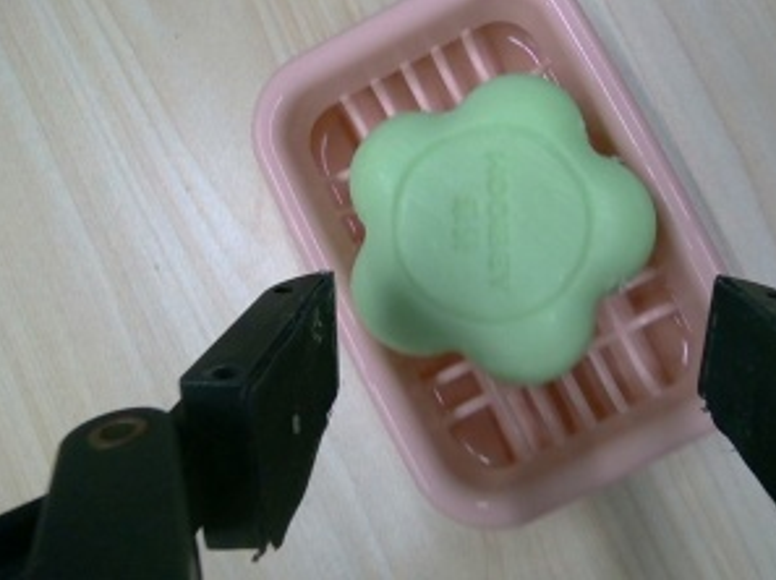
Prompt: Estimate the distance between the camera and the green flower-shaped soap near <505, 244>. Roughly is fine. Use a full sentence.
Response: The green flower-shaped soap near <505, 244> has a depth from the camera of 4 inches.

Prompt: Would the green flower-shaped soap near <505, 244> make it through a 5 inches-wide passage?
Response: yep

